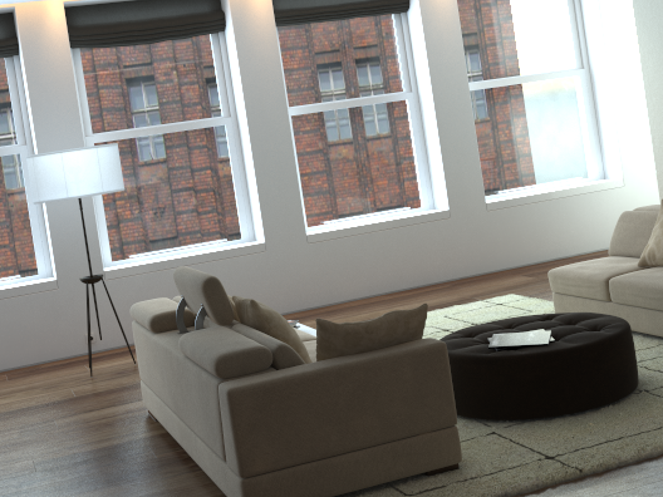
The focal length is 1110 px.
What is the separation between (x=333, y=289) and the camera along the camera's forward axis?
10.3 metres

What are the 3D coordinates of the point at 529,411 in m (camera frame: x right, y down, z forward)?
(0.97, 0.79, 5.52)

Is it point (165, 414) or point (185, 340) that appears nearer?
point (185, 340)

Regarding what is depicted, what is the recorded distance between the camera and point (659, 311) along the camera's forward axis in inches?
267

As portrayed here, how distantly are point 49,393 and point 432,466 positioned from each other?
4.07m

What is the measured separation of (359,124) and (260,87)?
1169 millimetres

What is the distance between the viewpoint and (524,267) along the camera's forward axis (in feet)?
35.5

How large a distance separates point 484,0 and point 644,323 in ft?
16.7

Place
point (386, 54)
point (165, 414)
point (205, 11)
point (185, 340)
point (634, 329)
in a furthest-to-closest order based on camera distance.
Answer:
1. point (386, 54)
2. point (205, 11)
3. point (634, 329)
4. point (165, 414)
5. point (185, 340)

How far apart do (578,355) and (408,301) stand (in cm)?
436

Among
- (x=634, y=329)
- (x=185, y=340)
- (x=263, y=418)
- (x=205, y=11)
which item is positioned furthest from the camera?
(x=205, y=11)

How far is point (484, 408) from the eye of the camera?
5632 millimetres

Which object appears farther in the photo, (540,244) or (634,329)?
(540,244)

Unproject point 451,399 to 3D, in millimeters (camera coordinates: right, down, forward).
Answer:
(526, 659, 4945)

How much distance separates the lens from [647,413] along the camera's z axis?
5386mm

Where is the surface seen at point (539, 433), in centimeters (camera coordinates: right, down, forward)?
(98, 87, 534)

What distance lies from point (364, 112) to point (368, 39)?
714 mm

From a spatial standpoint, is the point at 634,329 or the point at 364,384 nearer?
the point at 364,384

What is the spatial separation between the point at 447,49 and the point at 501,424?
18.7ft

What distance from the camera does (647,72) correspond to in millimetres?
10049

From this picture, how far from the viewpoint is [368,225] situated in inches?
408

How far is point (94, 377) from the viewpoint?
8.53 meters

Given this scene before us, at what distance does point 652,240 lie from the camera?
7356 mm
